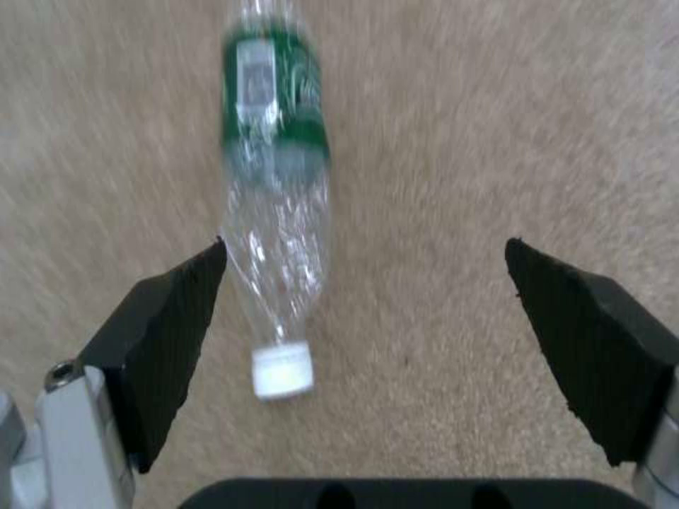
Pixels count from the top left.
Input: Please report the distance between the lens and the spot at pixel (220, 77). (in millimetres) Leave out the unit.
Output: 307
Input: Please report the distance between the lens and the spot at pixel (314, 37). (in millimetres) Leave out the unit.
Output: 314
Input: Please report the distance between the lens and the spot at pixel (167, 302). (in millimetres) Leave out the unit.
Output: 87
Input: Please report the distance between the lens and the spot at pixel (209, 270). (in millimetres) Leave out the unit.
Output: 113
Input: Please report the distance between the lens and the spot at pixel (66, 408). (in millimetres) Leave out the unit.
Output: 63
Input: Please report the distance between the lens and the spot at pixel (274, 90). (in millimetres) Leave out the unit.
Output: 217
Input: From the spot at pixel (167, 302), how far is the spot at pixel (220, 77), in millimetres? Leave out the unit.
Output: 262
